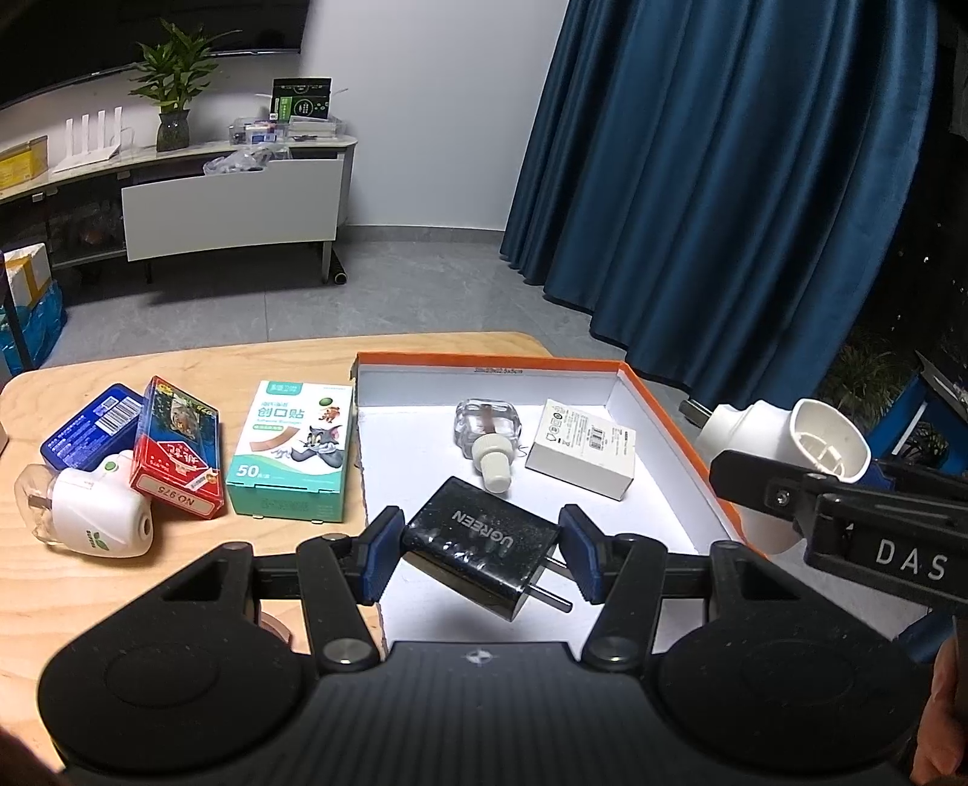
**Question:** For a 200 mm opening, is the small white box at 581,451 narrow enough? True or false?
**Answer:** True.

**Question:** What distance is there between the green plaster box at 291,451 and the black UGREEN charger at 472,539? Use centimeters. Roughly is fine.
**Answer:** Around 16 cm, point to point.

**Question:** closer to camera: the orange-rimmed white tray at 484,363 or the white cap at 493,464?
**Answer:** The white cap, it seems.

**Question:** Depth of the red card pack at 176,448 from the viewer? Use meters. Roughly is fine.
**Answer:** Roughly 0.22 m.

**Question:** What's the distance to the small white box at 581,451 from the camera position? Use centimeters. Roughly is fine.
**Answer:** Somewhere near 31 cm.

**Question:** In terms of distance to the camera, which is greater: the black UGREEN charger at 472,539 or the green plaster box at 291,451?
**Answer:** The green plaster box lies farther out.

